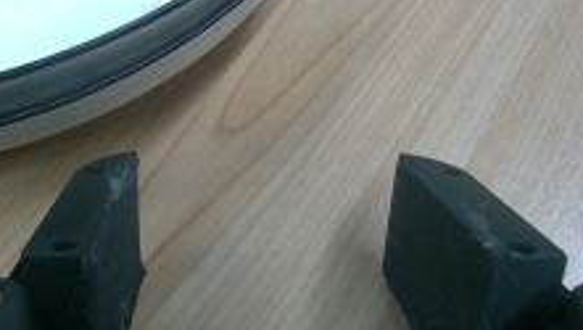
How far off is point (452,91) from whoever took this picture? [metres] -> Point (452,91) sits about 0.135 metres away.
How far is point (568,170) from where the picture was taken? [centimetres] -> 12.6 centimetres, roughly.
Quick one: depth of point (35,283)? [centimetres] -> Depth: 6.5 centimetres.
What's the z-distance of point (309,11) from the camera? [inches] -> Maybe 5.7 inches.
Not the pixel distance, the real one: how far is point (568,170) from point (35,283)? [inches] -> I'd say 4.2 inches.
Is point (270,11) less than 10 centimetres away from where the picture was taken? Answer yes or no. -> No
